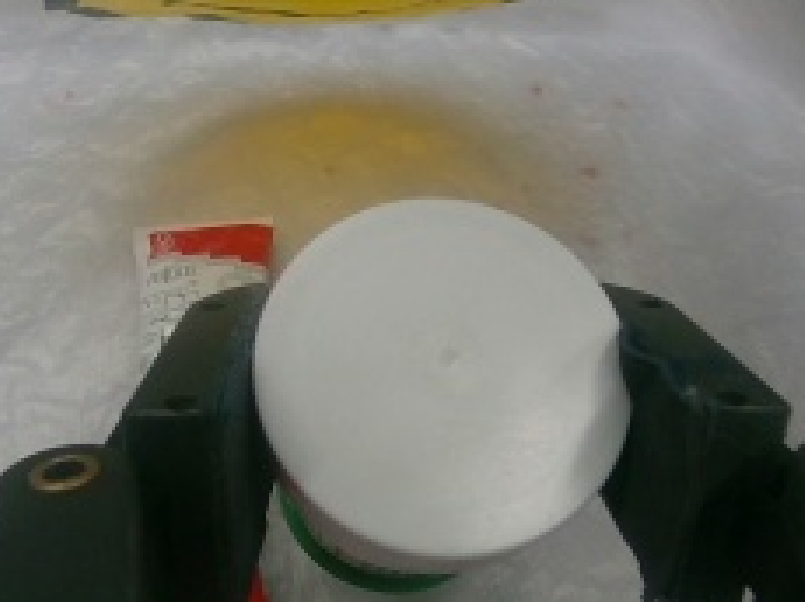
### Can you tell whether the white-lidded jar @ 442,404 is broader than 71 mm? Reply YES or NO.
NO

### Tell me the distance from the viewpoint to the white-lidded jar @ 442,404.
74 mm

